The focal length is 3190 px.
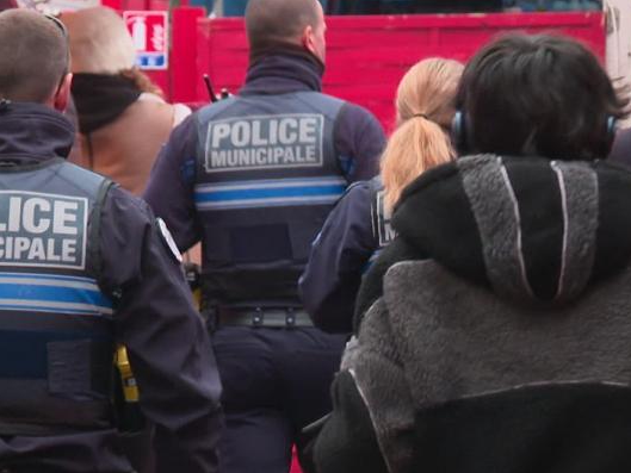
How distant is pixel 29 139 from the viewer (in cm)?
713

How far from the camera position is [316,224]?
1044cm

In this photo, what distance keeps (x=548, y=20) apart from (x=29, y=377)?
41.8ft

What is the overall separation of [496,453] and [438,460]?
4.1 inches

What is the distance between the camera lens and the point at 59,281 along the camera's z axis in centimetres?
685

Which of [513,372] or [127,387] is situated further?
[127,387]

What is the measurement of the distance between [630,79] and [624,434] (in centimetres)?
1216

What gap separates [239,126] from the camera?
10572mm

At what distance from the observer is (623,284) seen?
198 inches

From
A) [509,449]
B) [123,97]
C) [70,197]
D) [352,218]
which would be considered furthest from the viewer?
[123,97]

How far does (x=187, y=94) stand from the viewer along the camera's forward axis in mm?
21375

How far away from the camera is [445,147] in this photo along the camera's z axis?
28.1ft

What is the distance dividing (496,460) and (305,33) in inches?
243

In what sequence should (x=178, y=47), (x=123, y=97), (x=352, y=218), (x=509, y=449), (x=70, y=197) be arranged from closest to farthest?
(x=509, y=449) → (x=70, y=197) → (x=352, y=218) → (x=123, y=97) → (x=178, y=47)

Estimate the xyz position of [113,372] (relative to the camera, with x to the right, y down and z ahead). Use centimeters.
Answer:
(-45, 30, 714)

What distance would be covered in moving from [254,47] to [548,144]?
6.06 meters

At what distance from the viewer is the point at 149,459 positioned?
734cm

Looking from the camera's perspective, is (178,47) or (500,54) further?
(178,47)

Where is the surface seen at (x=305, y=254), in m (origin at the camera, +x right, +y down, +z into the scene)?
(-0.03, 0.06, 10.39)

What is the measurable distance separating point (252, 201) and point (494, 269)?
5494 millimetres

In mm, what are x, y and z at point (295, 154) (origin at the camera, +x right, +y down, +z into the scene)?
(-67, -270, 10463)

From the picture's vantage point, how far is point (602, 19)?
1847 centimetres

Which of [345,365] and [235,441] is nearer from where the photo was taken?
[345,365]
